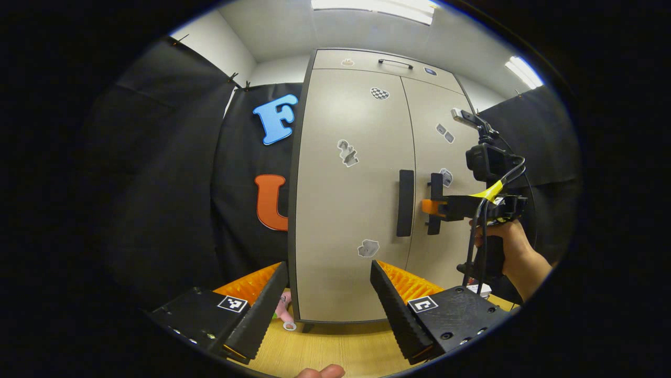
**the depth at the spot at (311, 74) (metres)?**
Around 0.331 m.

**the depth at the spot at (369, 266) (metres)?**
Around 0.319 m.

**the depth at the spot at (411, 239) (metres)?**
Around 0.319 m.

**the depth at the spot at (358, 90) (metres)?**
Around 0.333 m.

**the depth at the spot at (242, 103) (metres)?**
Around 0.742 m.

